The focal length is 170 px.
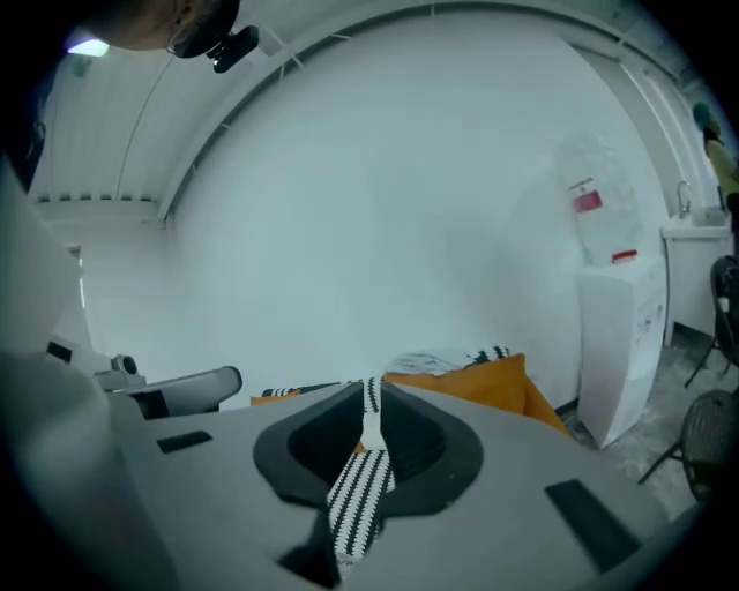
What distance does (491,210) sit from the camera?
55.3cm

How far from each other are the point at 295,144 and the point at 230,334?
137.1 cm

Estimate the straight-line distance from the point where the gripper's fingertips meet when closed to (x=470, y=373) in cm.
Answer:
58.6

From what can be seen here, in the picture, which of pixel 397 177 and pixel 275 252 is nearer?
pixel 397 177

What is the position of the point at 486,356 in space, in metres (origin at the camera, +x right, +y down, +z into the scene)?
(0.475, 0.249, 0.619)

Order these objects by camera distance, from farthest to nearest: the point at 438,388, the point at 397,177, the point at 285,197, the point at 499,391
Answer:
1. the point at 285,197
2. the point at 397,177
3. the point at 438,388
4. the point at 499,391

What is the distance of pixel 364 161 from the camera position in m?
0.654

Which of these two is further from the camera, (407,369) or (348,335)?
(348,335)

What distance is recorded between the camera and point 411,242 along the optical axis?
66.4 cm

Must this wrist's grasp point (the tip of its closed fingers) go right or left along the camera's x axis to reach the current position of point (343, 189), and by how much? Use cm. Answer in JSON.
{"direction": "left", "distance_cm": 11.6}

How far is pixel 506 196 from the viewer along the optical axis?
0.524 m

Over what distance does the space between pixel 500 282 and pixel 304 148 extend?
1127 millimetres

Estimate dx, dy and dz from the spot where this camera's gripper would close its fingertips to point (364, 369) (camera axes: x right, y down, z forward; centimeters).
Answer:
(-2.6, 31.2, 71.1)

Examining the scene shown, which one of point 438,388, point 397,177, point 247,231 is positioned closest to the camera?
point 438,388

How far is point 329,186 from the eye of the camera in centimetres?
71.9

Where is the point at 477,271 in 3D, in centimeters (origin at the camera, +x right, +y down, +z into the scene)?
(41.1, -9.2, 61.0)

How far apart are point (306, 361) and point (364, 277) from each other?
0.589m

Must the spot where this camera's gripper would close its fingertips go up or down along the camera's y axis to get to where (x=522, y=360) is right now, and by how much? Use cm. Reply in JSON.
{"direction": "down", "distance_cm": 16.4}

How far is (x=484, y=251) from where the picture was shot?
0.589 m

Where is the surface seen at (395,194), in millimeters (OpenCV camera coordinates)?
(99, -411, 646)

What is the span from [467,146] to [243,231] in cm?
128.5

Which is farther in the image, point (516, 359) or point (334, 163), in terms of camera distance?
point (334, 163)

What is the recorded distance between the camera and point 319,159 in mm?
710

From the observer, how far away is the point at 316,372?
90.7 cm

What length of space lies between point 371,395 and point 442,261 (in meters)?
0.682

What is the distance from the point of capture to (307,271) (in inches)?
32.39

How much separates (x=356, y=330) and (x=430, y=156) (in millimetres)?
820
